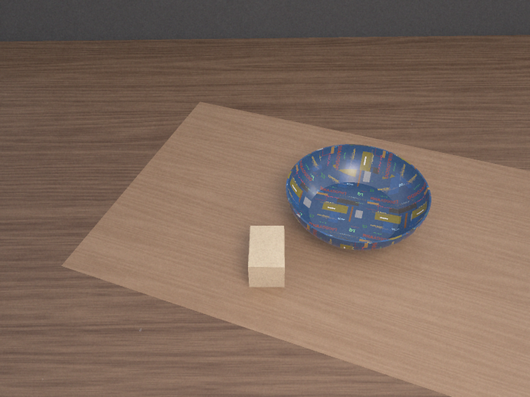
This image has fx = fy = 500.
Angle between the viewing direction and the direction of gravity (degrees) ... 46
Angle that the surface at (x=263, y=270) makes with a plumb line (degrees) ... 1
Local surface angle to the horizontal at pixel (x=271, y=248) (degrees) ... 0
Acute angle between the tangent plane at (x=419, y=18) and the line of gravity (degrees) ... 0
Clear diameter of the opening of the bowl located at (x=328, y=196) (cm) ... 17.3
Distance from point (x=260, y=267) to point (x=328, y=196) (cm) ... 17.1
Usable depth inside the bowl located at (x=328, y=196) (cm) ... 4.3
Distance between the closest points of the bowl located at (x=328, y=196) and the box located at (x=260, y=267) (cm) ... 1.8
